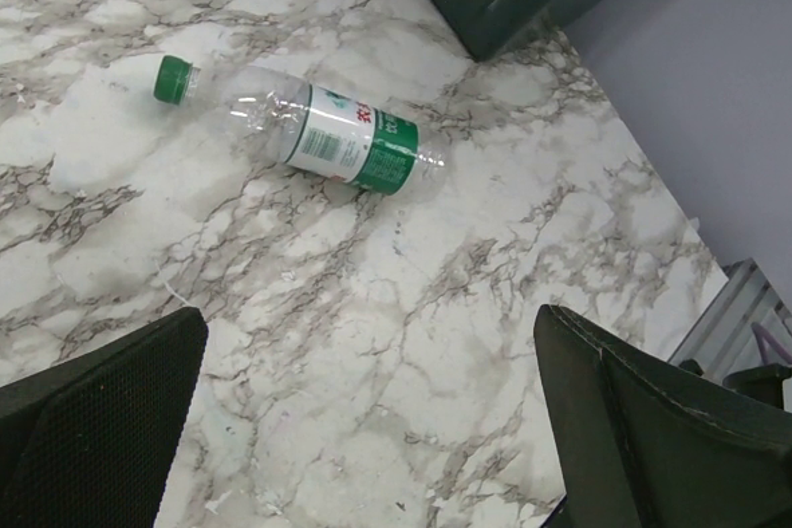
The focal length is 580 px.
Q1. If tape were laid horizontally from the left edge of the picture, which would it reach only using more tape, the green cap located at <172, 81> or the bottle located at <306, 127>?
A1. the bottle

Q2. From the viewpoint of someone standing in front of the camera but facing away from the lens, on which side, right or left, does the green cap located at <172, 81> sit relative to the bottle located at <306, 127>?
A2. left

